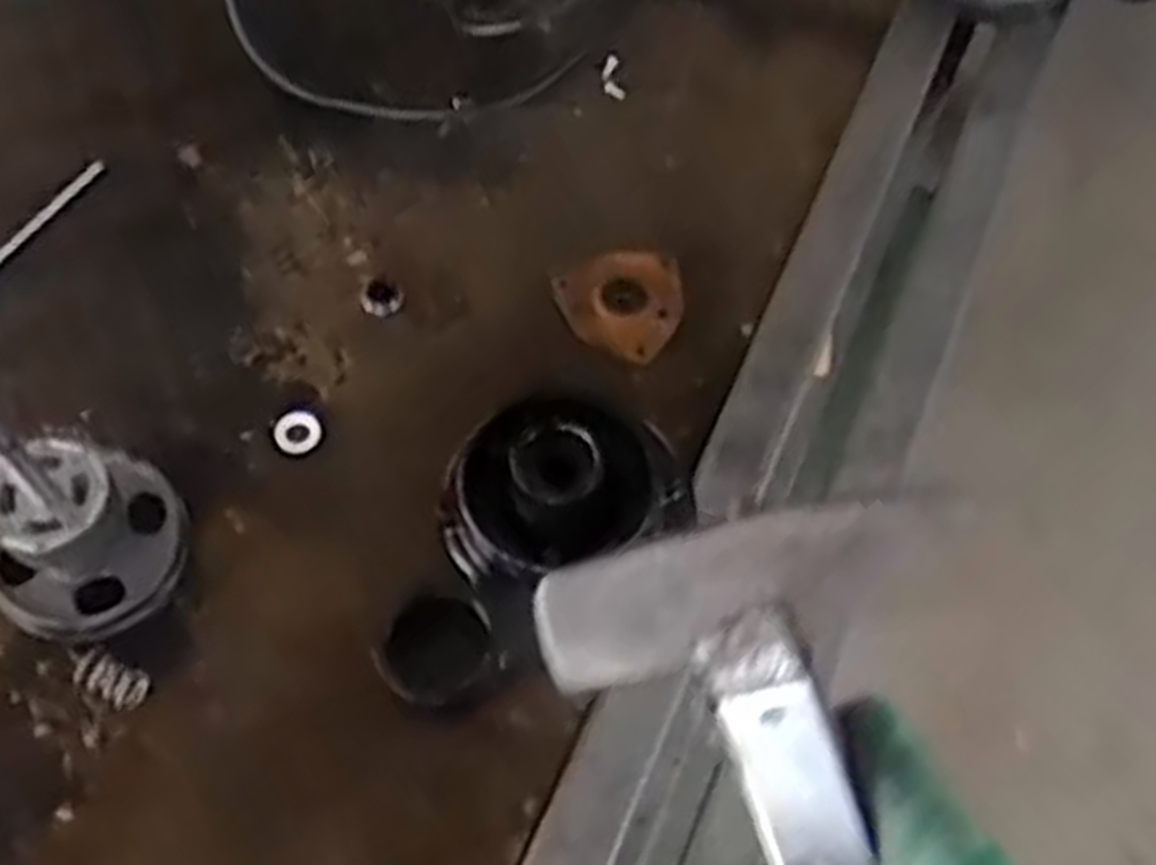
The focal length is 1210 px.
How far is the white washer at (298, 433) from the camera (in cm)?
60.8
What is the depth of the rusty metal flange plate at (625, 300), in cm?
64.5
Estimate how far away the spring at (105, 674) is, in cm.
54.6
